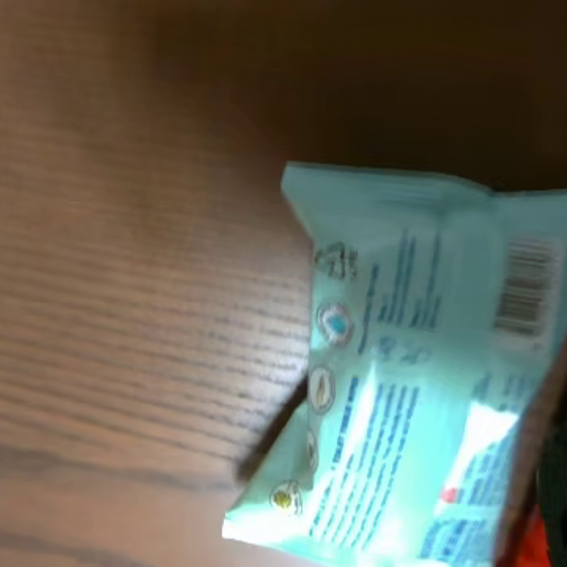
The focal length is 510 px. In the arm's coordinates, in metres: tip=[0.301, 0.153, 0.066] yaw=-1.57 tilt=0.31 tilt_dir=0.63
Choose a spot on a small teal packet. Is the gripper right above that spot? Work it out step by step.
Small teal packet: at (457, 266)
Going straight down, the gripper lands at: (276, 339)
Gap right in the picture ≈ 0.047 m
Gap up in the picture ≈ 0.031 m
Picture right, in the arm's axes = (cos(yaw), sin(yaw)) = (cos(-1.57), sin(-1.57)) = (0.001, -1.000)
Picture up, in the arm's axes = (-sin(yaw), cos(yaw)) = (1.000, 0.001)
Move = gap right × picture right + gap up × picture up = 0.047 × (0.001, -1.000) + 0.031 × (1.000, 0.001) = (0.031, -0.047) m
Target = tip + move = (0.301, 0.153) + (0.031, -0.047) = (0.332, 0.106) m
Distance to move = √(0.031² + (-0.047)²) = 0.056 m
Lined up (within 0.02 m)? 0.056 ≥ 0.02, so no
